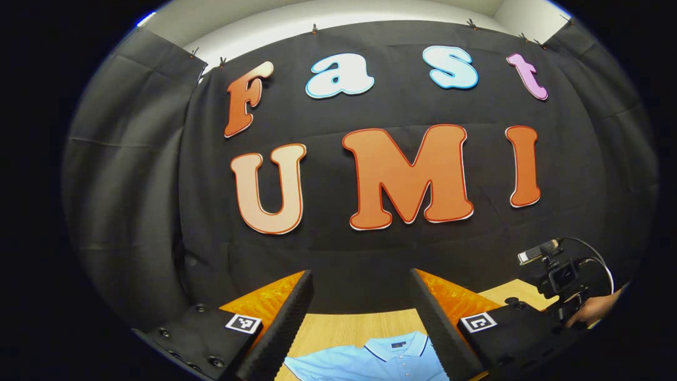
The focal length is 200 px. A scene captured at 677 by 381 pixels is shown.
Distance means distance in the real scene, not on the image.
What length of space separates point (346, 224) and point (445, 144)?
0.391 metres

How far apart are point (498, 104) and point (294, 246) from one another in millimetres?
863

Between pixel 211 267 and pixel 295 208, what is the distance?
49.3 cm

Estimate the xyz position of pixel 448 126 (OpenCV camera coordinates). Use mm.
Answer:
(317, -213, 488)

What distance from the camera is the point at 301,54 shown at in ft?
2.258

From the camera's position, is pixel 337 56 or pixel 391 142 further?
pixel 337 56

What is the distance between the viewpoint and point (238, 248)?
70.9 centimetres

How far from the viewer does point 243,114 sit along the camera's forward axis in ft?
2.359

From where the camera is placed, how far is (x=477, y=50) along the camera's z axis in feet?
1.450

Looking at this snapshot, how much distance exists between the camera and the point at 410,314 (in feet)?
1.745

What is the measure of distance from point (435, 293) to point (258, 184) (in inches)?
27.12

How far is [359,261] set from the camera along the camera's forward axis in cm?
57.4

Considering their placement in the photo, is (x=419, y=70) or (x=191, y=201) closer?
(x=419, y=70)

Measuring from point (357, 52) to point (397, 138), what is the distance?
0.467 m

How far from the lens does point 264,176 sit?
0.675m

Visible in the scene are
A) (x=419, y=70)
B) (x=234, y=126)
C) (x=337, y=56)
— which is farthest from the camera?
(x=234, y=126)

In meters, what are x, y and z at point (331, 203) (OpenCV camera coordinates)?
(-0.022, 0.042, 0.594)

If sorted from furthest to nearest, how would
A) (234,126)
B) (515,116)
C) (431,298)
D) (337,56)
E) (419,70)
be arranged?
(234,126) → (337,56) → (419,70) → (515,116) → (431,298)

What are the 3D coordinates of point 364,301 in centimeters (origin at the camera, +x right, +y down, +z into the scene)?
(7.8, 43.4, 58.4)

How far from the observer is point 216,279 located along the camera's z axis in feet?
2.118

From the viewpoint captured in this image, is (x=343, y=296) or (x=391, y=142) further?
(x=343, y=296)

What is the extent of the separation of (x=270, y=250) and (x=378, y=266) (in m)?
0.380

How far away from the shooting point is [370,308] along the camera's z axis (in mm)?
581
